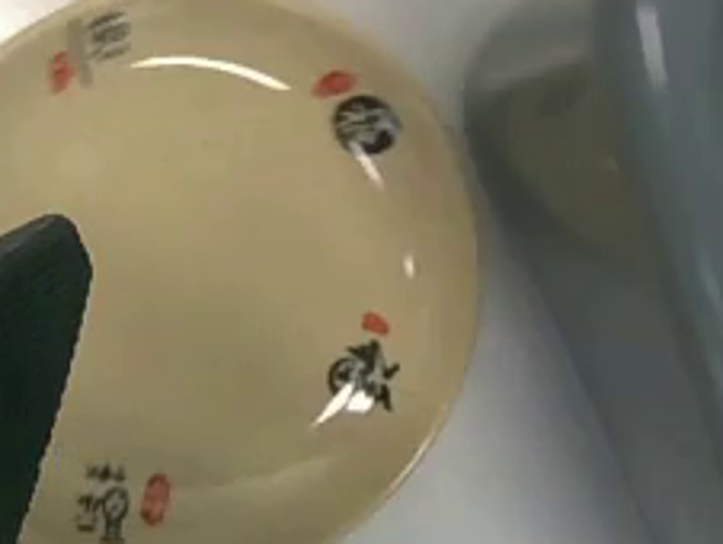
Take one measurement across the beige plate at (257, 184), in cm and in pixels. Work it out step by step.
Physical span ≈ 15.0 cm
Edge pixels: (59, 15), (339, 533)
Apparent span = √((339 − 59)² + (533 − 15)²) = 589 px
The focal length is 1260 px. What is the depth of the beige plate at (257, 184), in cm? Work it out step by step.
Depth = focal length × physical span ÷ apparent span = 1260 × 15.0 ÷ 589 = 32.1 cm
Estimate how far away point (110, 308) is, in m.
0.312
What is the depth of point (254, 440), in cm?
32.7
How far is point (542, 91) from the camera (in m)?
0.326
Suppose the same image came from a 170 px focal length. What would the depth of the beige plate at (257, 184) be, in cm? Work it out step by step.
Depth = focal length × physical span ÷ apparent span = 170 × 15.0 ÷ 589 = 4.3 cm
